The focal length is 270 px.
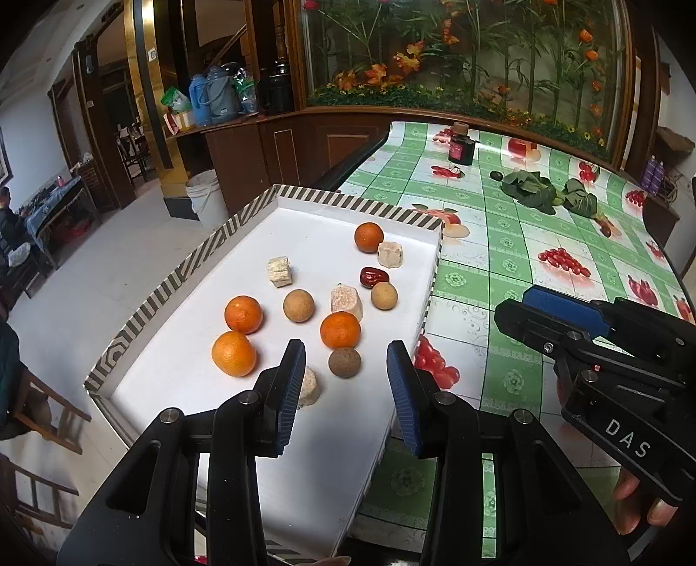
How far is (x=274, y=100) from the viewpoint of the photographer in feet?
3.79

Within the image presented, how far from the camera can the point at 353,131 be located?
1.25 m

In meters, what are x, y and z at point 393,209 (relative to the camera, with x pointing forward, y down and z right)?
(0.299, -0.087, 0.056)

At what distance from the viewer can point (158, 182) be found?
9.315 feet

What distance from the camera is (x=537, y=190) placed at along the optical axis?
14.96 inches

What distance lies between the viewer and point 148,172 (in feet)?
10.12

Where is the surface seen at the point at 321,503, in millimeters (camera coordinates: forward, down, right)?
(127, 138, -15)

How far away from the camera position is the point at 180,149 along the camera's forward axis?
149.2cm

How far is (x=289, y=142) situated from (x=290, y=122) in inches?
4.67

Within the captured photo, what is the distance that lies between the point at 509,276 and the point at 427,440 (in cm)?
26.6

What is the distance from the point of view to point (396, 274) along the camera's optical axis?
0.27 meters

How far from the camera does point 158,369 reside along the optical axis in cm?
18.5

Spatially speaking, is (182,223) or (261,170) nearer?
(261,170)

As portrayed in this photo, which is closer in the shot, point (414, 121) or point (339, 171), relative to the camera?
point (339, 171)

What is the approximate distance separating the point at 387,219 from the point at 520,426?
0.28m

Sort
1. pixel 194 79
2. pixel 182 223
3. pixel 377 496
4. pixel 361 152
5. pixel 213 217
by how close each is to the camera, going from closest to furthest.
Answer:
pixel 377 496 < pixel 361 152 < pixel 194 79 < pixel 213 217 < pixel 182 223

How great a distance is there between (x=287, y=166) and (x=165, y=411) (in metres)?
1.58
